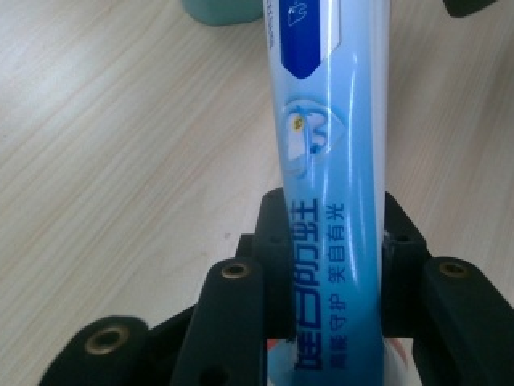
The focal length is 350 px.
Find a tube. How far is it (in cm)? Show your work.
Position in the image: (336, 161)
Endpoints: (285, 193), (383, 193)
Size in the image = 383 - 285 = 98 px
Real size ≈ 2.2 cm
Distance from the camera = focal length * real size / size in the image = 350 * 2.2 / 98 = 7.9 cm
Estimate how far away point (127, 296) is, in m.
0.174
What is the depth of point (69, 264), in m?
0.180
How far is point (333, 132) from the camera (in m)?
0.074
